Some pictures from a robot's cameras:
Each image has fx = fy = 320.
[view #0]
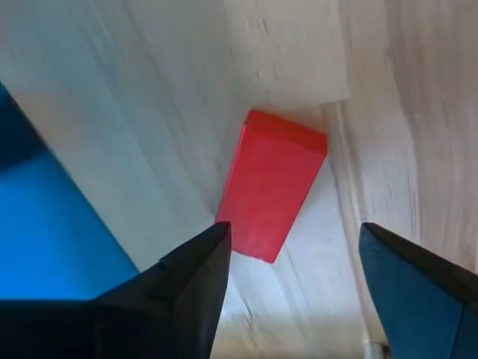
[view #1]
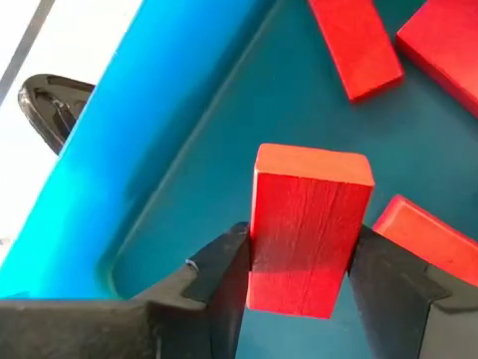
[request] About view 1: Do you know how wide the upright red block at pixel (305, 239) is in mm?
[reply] 30 mm
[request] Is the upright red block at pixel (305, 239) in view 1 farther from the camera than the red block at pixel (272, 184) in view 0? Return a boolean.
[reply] False
